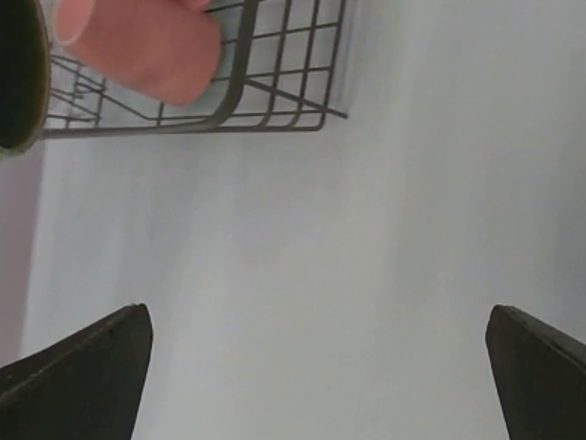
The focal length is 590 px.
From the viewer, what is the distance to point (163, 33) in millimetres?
449

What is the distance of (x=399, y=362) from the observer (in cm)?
35.1

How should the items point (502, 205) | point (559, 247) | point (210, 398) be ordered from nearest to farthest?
point (559, 247) < point (502, 205) < point (210, 398)

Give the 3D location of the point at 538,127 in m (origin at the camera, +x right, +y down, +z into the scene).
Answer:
(0.132, -0.050, 0.311)

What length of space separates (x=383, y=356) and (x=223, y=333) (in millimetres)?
153

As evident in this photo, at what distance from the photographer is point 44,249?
703mm

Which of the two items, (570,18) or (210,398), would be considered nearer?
(570,18)

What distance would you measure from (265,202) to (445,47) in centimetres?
17.2

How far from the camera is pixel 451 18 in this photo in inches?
14.08

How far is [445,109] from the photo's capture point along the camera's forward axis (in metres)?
0.352

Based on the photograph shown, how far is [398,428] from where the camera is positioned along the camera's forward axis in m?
0.346

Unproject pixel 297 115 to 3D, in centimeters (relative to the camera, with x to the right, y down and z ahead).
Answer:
(0.4, -6.9, 39.8)

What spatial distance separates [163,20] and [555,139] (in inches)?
11.56

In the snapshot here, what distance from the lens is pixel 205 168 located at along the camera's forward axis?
50.6 centimetres

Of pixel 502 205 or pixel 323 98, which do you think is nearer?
pixel 502 205

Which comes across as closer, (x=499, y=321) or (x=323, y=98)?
(x=499, y=321)

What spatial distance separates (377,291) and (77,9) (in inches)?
11.28

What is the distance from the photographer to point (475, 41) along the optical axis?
344 millimetres

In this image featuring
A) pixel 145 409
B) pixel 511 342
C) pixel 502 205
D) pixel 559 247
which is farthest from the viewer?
pixel 145 409

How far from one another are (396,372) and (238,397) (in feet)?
0.478

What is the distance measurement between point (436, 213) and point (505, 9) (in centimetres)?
12.2

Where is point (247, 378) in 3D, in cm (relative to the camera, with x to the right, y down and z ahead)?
(-3.4, 12.0, 44.0)

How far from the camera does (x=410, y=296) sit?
352mm
